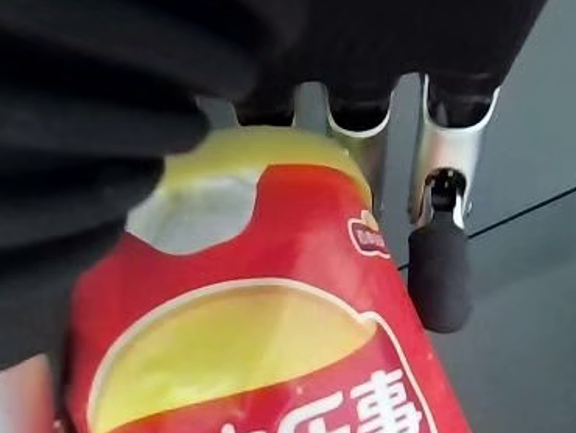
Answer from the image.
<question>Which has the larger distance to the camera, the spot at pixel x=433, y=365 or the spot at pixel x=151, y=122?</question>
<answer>spot at pixel x=433, y=365</answer>
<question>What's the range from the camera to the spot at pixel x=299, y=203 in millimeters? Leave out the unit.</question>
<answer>91</answer>
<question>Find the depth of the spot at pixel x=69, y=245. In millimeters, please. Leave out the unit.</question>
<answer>66</answer>
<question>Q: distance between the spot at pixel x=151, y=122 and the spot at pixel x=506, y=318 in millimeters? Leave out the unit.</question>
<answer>295</answer>
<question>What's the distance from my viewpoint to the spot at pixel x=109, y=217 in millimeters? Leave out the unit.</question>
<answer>67</answer>
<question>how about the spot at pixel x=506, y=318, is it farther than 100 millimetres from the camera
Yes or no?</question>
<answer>yes</answer>
